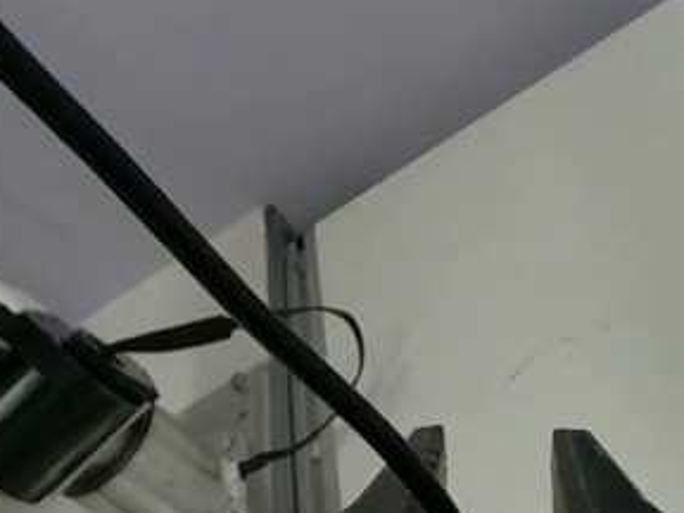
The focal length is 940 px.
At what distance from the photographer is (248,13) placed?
68.3 cm

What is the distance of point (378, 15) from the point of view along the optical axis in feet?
2.255

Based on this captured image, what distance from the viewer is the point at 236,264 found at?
2.409ft

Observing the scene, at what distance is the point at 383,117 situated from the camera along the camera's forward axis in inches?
28.90

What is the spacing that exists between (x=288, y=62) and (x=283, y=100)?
0.031 metres

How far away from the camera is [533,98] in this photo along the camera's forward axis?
0.666m

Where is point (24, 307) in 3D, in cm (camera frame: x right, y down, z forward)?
(-14.7, 2.5, 47.1)

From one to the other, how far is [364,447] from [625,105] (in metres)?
0.273

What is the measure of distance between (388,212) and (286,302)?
0.319 feet

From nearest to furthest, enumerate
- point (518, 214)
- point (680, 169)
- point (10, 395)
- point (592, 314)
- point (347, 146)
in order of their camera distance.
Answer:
point (10, 395)
point (592, 314)
point (680, 169)
point (518, 214)
point (347, 146)

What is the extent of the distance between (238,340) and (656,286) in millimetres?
301

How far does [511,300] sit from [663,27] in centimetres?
24.3

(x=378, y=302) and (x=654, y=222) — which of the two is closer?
(x=654, y=222)

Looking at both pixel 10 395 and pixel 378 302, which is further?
pixel 378 302

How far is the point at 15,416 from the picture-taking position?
0.445 meters

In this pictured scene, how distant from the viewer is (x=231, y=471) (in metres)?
0.537

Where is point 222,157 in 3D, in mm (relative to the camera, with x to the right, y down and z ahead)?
(-89, -75, 748)

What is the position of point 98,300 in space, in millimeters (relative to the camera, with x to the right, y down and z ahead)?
(-199, 38, 826)

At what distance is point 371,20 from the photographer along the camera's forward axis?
689 mm

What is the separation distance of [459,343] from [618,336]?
0.103m

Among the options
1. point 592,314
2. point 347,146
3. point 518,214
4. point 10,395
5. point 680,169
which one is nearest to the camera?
point 10,395

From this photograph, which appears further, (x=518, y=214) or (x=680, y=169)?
(x=518, y=214)

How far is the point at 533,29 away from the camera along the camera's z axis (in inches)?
27.42
